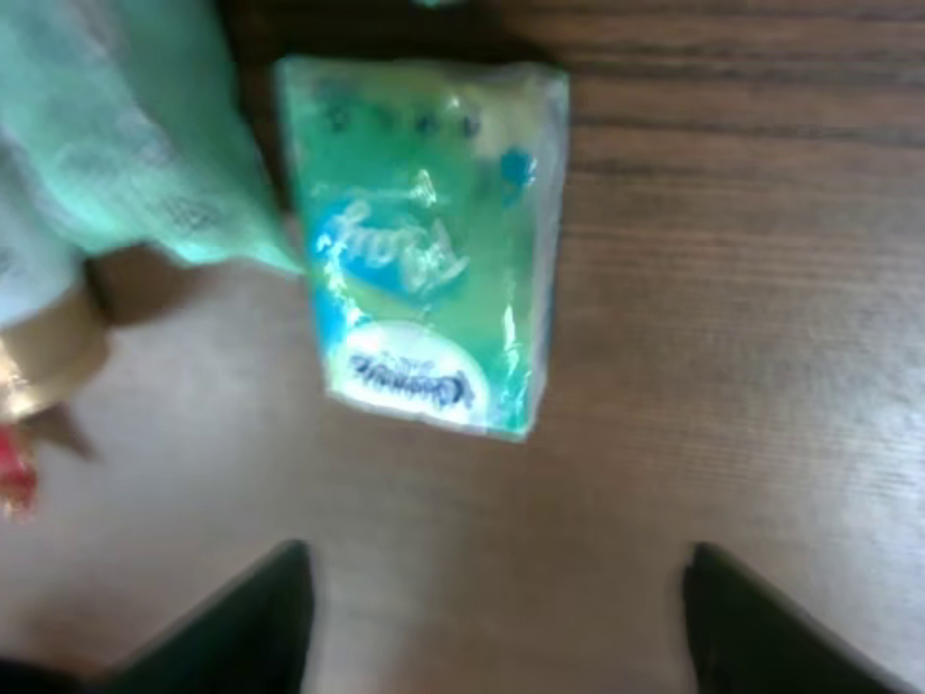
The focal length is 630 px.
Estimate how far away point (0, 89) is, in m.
0.12
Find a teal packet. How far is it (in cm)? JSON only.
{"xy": [426, 143], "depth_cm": 11.1}
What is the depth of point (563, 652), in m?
0.23
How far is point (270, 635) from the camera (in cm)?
7.4
